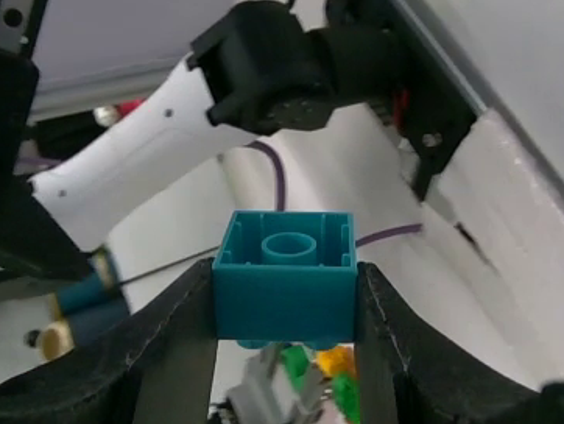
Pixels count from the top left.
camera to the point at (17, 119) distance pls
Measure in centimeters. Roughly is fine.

21 centimeters

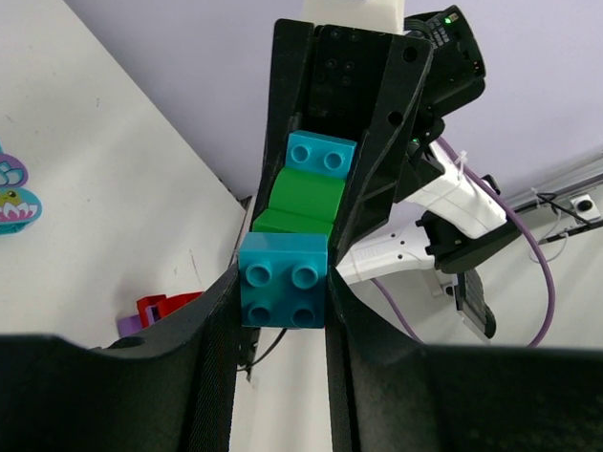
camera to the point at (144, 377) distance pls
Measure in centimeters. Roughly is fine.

5 centimeters

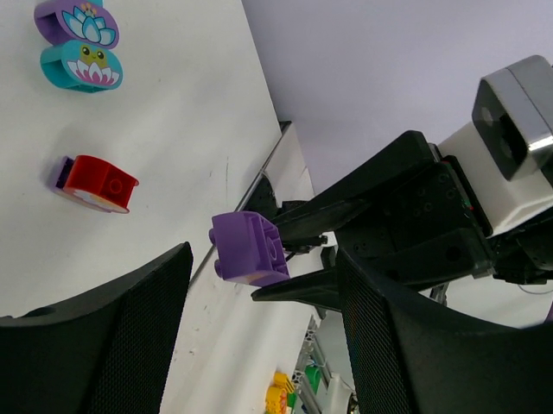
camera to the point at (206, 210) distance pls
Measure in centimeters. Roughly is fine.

53 centimeters

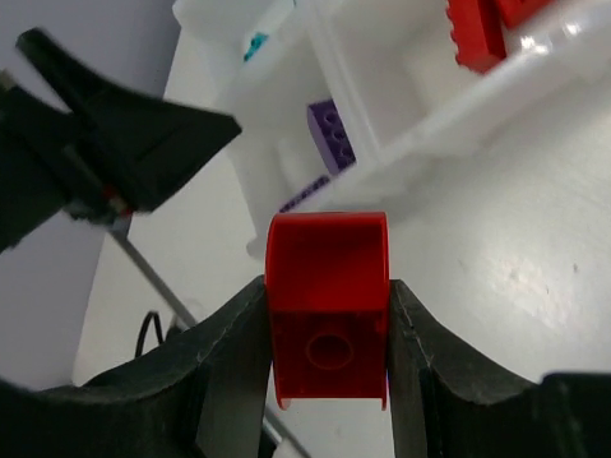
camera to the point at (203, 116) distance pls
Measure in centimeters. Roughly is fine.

30 centimeters

